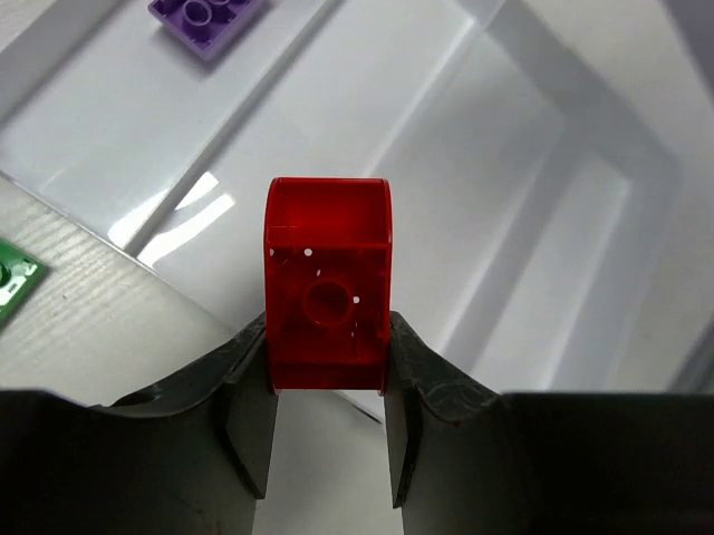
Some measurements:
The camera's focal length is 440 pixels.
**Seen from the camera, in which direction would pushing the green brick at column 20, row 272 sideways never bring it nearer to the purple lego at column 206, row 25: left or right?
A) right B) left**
B

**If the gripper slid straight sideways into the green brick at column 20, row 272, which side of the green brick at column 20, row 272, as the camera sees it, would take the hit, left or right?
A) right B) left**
A

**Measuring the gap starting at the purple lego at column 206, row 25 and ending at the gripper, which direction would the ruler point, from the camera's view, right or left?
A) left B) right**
B

